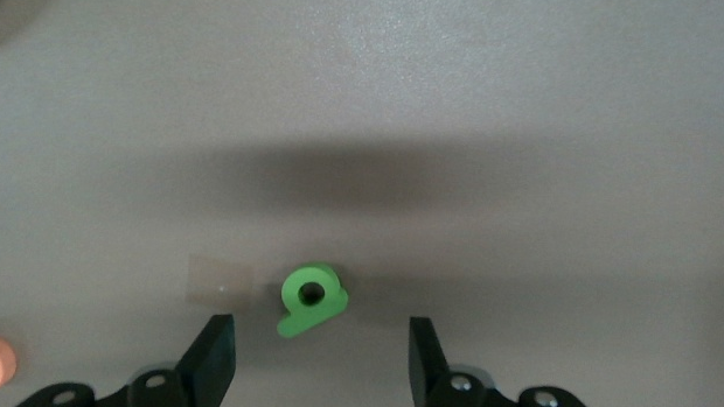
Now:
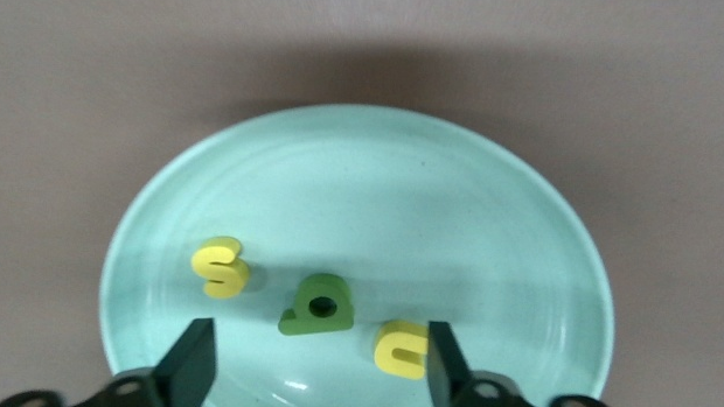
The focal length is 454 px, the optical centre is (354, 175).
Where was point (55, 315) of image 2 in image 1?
[668, 400]
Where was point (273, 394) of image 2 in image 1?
out of view
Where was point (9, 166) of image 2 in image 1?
[651, 230]
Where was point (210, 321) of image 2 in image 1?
on the gripper
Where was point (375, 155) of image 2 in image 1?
out of view
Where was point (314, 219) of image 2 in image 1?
out of view
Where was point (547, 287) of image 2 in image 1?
out of view
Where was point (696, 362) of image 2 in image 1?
out of view
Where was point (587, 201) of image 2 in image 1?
out of view
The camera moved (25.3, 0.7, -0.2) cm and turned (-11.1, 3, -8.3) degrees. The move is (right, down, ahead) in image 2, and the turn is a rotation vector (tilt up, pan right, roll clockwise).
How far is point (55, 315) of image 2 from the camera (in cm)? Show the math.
Same point in image 1: (668, 400)
Lens distortion: small
With the camera's turn undone = (668, 400) rotated by (11.1, -3, 8.3) degrees = (586, 330)
Parallax in x = 586 - 55 = 531 px
Pixels from centre = 586 - 354 = 232 px
Depth = (focal length * move right - pixels from centre * move ahead) / parallax = (454 * 25.3 - 232 * (-0.2)) / 531 = (11486.2 - (-46.4)) / 531 = 11532.6 / 531 = 21.7 cm
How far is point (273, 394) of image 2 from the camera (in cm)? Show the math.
Same point in image 1: out of view, so can't triangulate
Depth: about 21.7 cm
